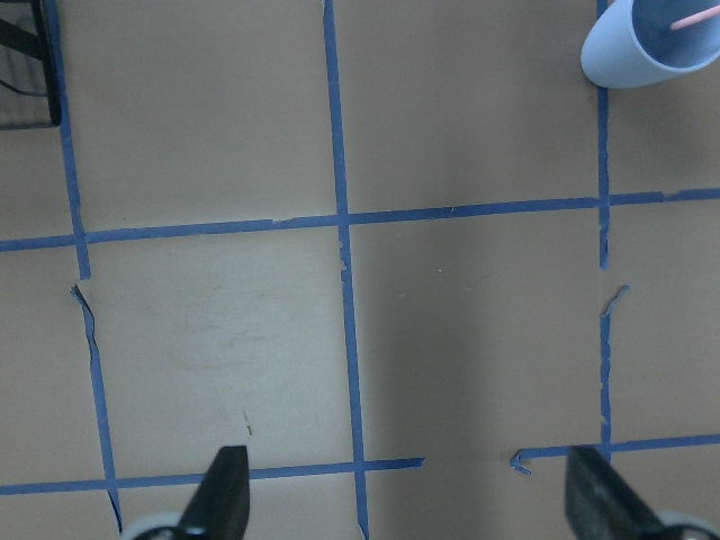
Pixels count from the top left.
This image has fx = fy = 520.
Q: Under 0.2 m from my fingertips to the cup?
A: No.
